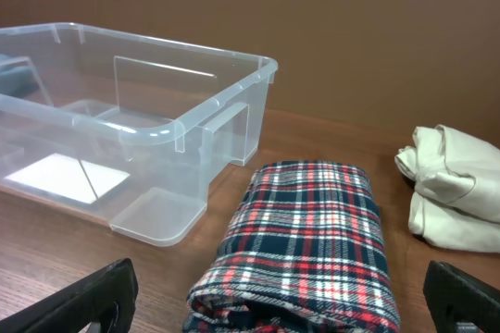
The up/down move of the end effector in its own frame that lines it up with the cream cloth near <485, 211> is 102 mm down.
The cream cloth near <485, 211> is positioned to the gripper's right.
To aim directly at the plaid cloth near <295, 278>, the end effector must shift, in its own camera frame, down.
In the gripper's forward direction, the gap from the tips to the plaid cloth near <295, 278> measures 87 mm.
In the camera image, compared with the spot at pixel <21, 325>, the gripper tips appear higher.
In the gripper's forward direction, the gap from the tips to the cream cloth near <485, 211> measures 194 mm.
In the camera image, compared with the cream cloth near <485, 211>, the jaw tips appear lower.
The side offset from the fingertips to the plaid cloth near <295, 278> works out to 5 mm right.
